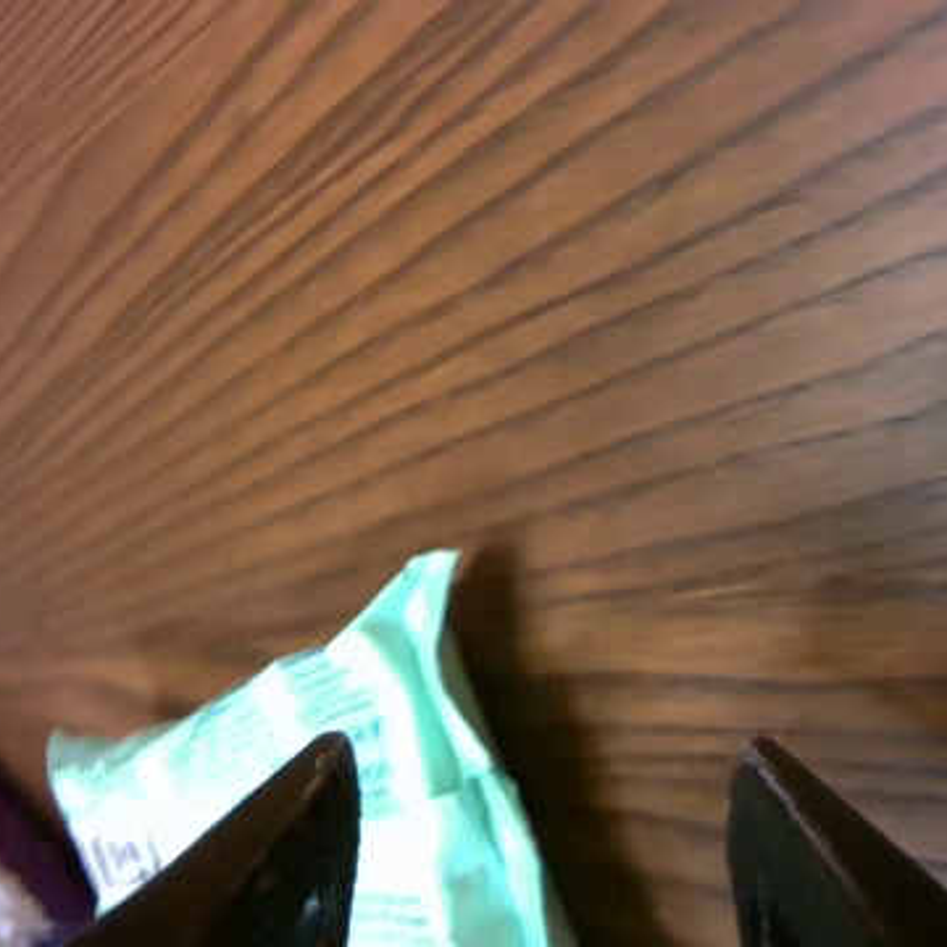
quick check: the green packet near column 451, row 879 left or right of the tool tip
left
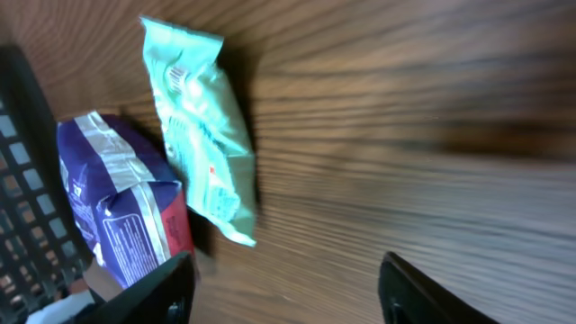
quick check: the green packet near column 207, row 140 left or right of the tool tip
left
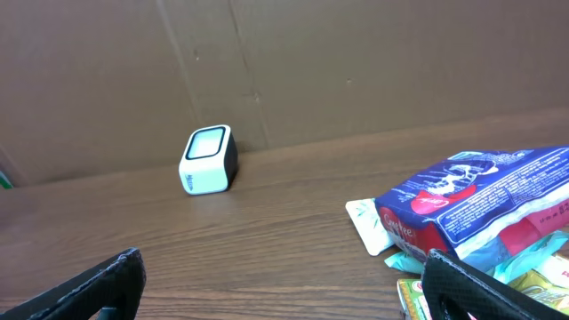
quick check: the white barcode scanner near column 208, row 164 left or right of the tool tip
left
